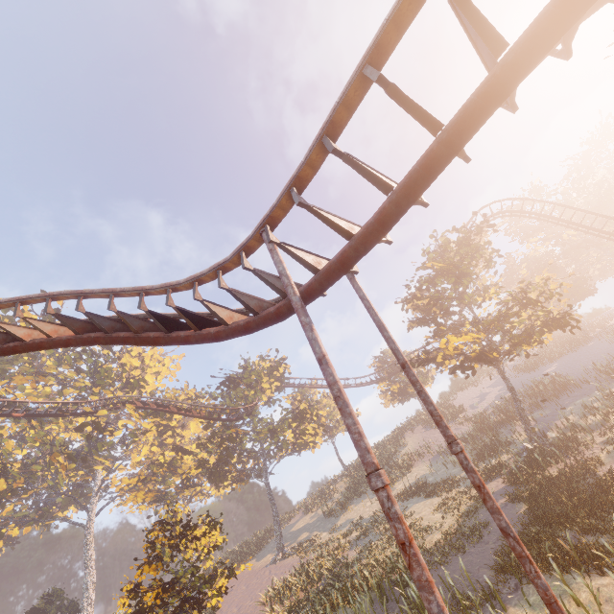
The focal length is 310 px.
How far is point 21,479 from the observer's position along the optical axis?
1209 inches

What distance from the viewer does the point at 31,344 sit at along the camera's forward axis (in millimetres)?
8320

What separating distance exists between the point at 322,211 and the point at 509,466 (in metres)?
22.9

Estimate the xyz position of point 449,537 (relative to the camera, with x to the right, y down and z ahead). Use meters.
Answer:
(7.43, 12.02, 16.00)

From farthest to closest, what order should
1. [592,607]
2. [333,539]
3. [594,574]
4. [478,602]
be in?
[333,539] → [478,602] → [594,574] → [592,607]

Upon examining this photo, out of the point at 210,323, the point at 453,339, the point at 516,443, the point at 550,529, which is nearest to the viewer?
the point at 210,323

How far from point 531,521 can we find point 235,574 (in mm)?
14001

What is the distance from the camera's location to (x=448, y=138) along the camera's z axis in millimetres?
3775

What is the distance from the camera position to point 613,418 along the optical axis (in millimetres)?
18422

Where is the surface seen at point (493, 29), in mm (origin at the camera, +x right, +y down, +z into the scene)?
(1991, -2963, 3275)

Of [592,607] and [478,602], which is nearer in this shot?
[592,607]

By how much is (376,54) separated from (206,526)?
20.0 meters

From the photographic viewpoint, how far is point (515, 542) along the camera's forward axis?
3836mm

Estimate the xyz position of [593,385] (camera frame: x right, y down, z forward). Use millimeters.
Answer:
(23772, 6491, 25484)

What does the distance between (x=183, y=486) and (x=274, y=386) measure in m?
16.7

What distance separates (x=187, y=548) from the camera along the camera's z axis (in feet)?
50.9

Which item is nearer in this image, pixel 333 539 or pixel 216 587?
pixel 216 587

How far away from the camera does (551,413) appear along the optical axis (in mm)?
25125

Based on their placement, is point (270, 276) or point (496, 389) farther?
point (496, 389)

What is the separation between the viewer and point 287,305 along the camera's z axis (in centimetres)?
586

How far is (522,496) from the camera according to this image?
52.8 ft

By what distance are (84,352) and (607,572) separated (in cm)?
4583

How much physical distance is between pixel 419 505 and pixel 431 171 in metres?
26.3
